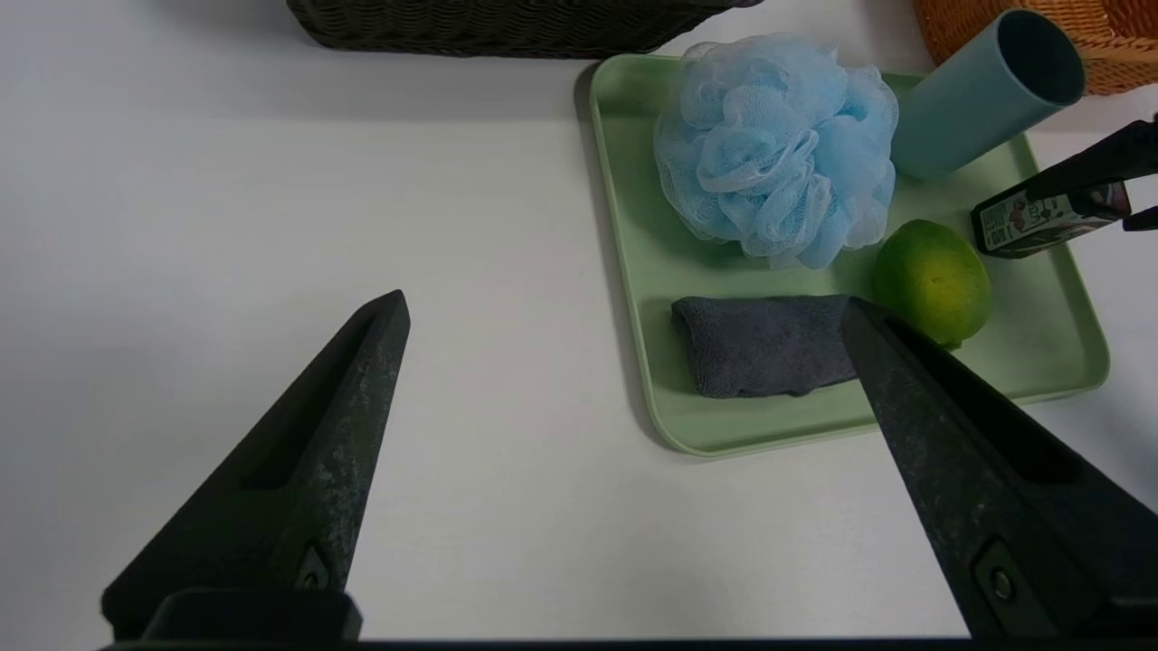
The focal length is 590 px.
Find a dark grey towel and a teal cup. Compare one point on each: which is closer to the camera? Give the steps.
Dark grey towel: pixel (765, 344), depth ≈ 30.9 cm
Teal cup: pixel (1010, 78), depth ≈ 34.3 cm
Depths: 30.9 < 34.3
Answer: dark grey towel
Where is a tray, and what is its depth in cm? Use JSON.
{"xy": [1039, 353], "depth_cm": 43.0}
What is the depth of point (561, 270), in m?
0.35
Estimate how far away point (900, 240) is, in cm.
37.0
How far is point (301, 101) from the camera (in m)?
0.33
